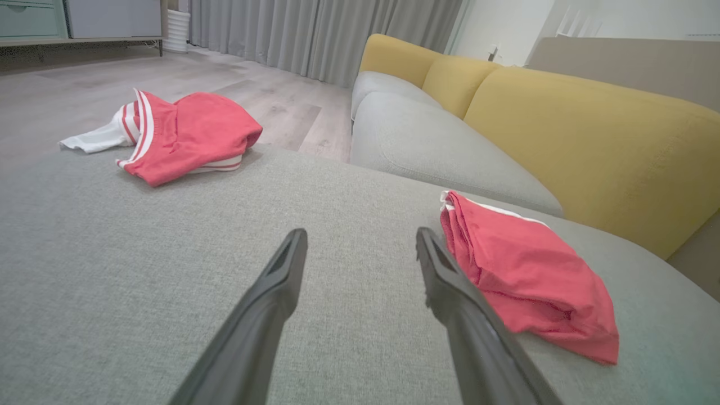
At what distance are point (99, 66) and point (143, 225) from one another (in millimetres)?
2320

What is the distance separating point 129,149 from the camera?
0.331 meters

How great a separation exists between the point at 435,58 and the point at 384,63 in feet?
1.556

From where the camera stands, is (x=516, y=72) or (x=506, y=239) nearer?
(x=506, y=239)

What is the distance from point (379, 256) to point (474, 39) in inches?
118.27

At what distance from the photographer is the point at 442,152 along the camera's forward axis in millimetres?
745

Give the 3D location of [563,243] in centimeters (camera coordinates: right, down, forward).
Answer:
(21.8, 3.1, 29.1)

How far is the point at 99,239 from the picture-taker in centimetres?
20.6

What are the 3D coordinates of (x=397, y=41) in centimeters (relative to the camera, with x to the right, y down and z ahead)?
(34.9, -164.7, 257.9)

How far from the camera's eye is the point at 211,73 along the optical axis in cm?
229.2

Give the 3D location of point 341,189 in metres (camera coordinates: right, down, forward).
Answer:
(-0.025, -0.034, 0.365)

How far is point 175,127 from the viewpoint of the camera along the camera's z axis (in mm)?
343

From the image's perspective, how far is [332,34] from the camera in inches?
127.92

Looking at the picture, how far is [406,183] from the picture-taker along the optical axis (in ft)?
1.518

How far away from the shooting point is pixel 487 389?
55 mm

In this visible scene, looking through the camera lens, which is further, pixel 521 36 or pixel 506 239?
pixel 521 36

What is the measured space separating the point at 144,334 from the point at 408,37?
152.91 inches

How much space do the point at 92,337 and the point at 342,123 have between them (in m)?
2.061

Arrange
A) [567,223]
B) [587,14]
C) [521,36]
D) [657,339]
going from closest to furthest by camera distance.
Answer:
[657,339], [567,223], [587,14], [521,36]

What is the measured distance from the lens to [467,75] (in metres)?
1.707

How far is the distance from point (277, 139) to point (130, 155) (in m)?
1.199

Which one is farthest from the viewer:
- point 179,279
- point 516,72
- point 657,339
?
point 516,72

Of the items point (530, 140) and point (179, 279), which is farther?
point (530, 140)
